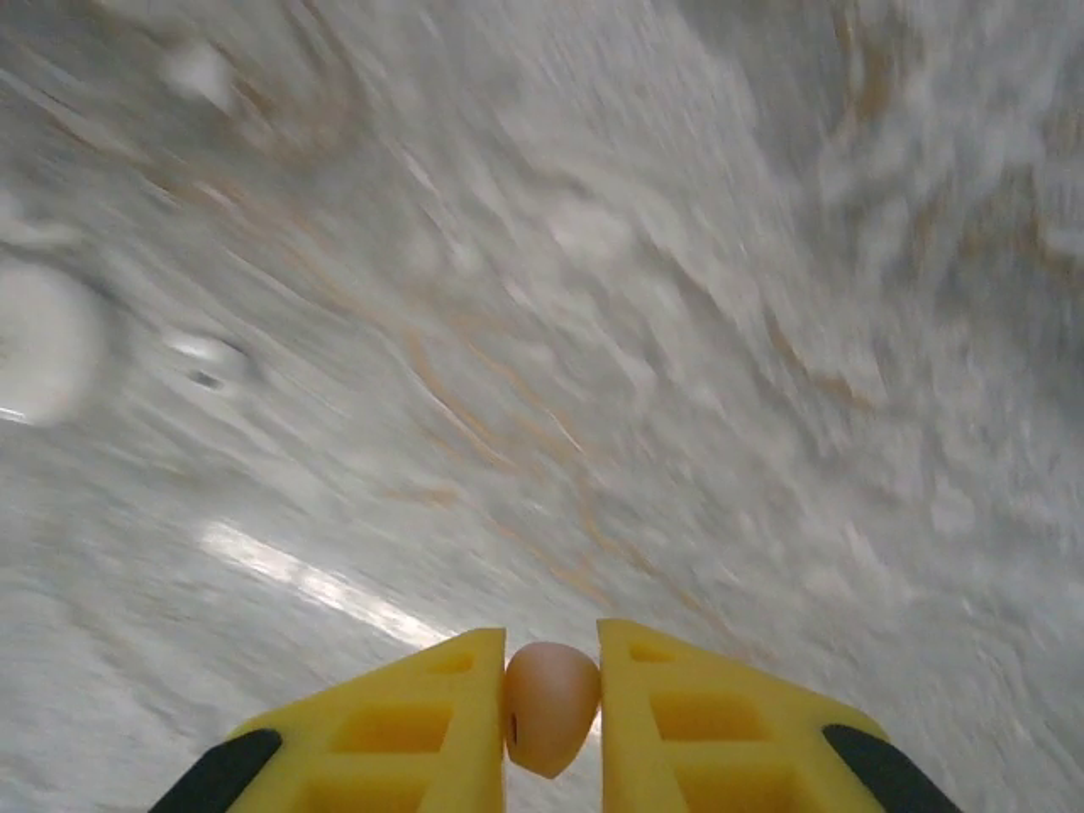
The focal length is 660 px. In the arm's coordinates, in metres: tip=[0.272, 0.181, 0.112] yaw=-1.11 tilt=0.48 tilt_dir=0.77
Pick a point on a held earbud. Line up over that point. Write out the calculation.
Held earbud: at (551, 708)
Spot straight below the gripper: (551, 657)
Offset right in the image ~ 0.001 m
Offset up in the image ~ -0.005 m
Image right, in the arm's axes = (cos(yaw), sin(yaw)) = (cos(-1.11), sin(-1.11)) = (0.445, -0.896)
Image up, in the arm's axes = (-sin(yaw), cos(yaw)) = (0.896, 0.445)
Move = offset right * image right + offset up * image up = 0.001 * (0.445, -0.896) + (-0.005) * (0.896, 0.445) = (-0.004, -0.003) m
New position = tip + move = (0.272, 0.181) + (-0.004, -0.003) = (0.268, 0.178) m
Length of the move = sqrt((-0.004)**2 + (-0.003)**2) = 0.005 m
Already lined up (within 0.02 m)? 0.005 < 0.02, so yes
